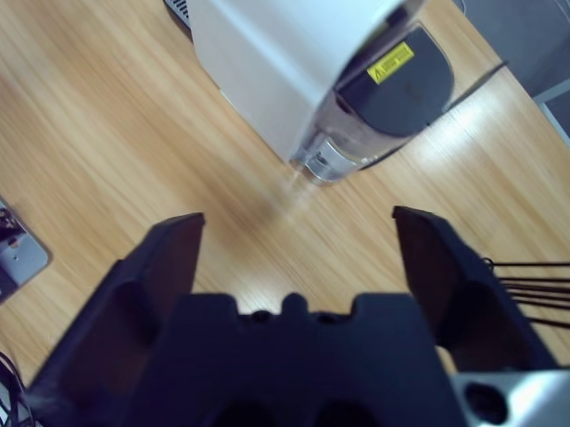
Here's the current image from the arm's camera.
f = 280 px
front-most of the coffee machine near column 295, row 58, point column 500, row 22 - the coffee machine near column 295, row 58
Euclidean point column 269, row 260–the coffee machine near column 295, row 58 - 22 cm
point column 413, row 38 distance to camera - 23 cm
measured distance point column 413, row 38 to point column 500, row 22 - 194 cm
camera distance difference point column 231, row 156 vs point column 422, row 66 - 13 cm
